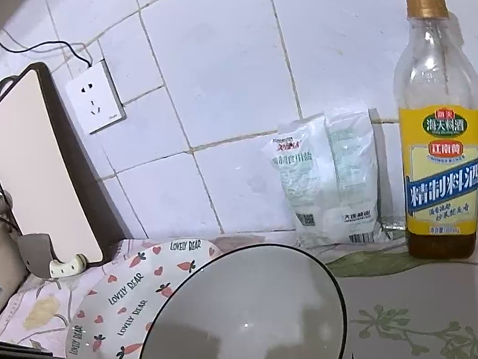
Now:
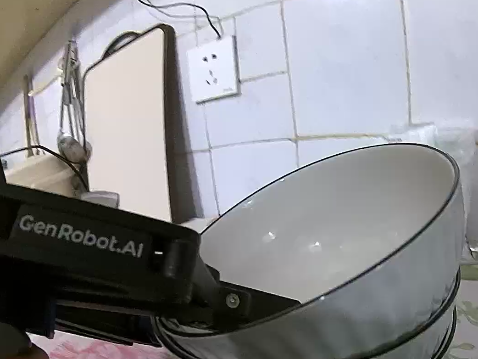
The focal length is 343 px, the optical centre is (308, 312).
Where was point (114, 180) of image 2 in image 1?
[42, 222]
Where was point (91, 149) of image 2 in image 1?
[10, 196]
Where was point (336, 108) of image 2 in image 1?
[221, 113]
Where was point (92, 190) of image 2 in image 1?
[24, 233]
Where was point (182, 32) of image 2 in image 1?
[54, 66]
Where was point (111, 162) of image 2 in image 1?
[32, 206]
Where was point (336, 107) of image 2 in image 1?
[221, 111]
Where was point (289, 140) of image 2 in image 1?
[185, 152]
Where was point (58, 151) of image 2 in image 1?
out of view
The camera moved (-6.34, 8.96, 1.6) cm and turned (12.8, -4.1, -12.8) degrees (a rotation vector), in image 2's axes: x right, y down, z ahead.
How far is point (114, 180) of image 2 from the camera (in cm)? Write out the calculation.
Match in image 1: (42, 222)
Lens distortion: too large to triangulate
Depth ≈ 53.1 cm
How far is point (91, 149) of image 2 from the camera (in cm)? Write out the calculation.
Match in image 1: (10, 196)
Lens distortion: too large to triangulate
Depth ≈ 53.1 cm
